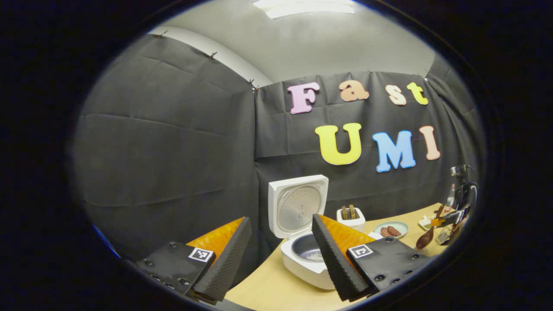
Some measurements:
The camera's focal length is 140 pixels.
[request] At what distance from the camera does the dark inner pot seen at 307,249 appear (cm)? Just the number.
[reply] 44
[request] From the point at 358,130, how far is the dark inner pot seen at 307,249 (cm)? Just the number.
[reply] 94
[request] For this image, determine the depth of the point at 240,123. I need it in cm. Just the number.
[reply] 112
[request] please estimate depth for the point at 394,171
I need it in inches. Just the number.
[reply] 28
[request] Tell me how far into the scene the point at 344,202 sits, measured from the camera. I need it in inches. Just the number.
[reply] 33
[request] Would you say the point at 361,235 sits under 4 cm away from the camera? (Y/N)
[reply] N.
